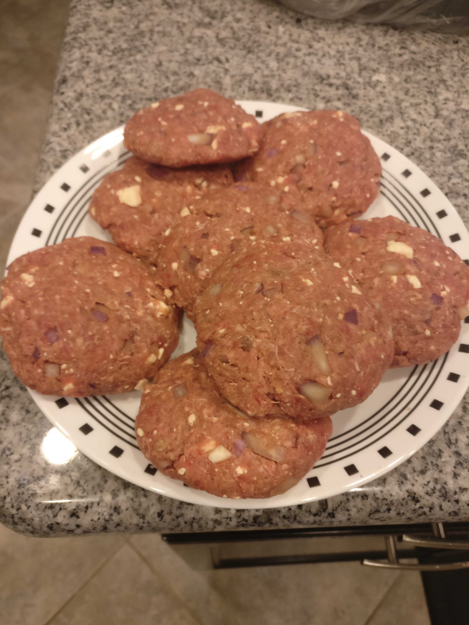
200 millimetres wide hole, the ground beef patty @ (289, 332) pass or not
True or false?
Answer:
True.
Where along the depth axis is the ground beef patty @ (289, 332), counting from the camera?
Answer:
282 millimetres.
